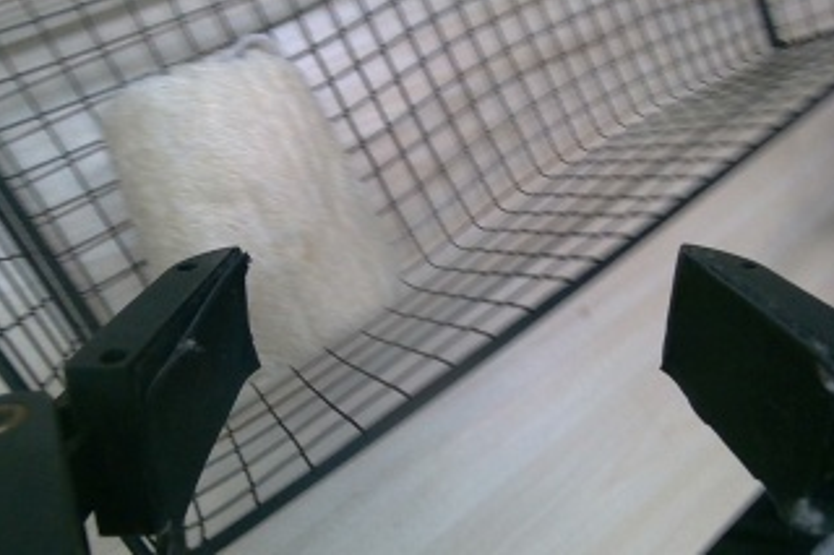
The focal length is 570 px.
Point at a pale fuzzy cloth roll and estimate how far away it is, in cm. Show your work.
Pixel: (235, 181)
Opposite edges: (170, 74), (323, 347)
Size in the image = sqrt((323 - 170)**2 + (347 - 74)**2) = 313 px
True size ~ 7.4 cm
Depth = focal length * true size / size in the image = 570 * 7.4 / 313 = 13.5 cm
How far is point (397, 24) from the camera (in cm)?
21.8
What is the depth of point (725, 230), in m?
0.300
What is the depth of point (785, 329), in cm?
7.0
